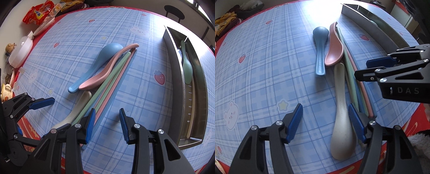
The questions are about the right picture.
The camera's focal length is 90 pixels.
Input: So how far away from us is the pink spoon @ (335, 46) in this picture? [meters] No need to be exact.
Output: The depth is 0.16 meters.
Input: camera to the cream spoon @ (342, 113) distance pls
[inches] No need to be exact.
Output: 5 inches from the camera.
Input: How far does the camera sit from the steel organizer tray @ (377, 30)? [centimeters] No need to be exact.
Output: Maybe 17 centimeters.
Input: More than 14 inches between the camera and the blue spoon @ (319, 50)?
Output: no
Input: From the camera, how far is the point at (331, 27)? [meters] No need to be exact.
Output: Roughly 0.18 meters from the viewpoint.
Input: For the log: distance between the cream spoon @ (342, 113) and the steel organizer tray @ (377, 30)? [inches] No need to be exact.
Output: roughly 9 inches
